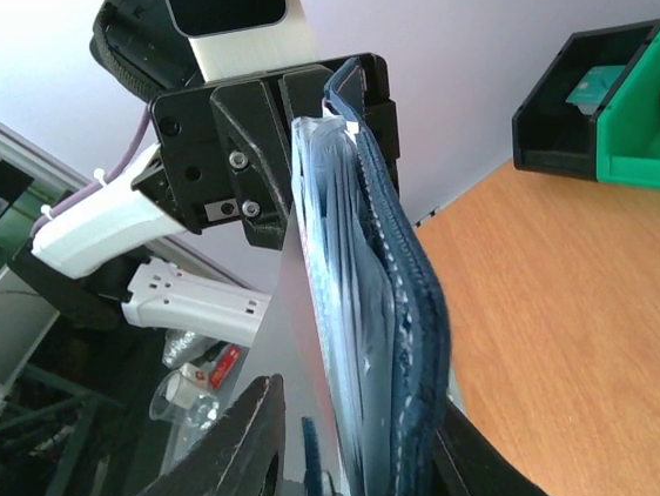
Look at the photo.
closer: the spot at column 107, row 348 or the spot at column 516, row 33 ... The spot at column 516, row 33
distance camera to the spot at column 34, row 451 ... 126.0 in
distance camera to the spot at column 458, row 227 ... 25.9 in
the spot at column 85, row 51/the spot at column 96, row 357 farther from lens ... The spot at column 96, row 357
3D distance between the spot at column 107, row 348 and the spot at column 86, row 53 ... 169.9 in
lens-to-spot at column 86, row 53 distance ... 23.6 in
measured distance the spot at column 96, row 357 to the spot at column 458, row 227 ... 180.3 in
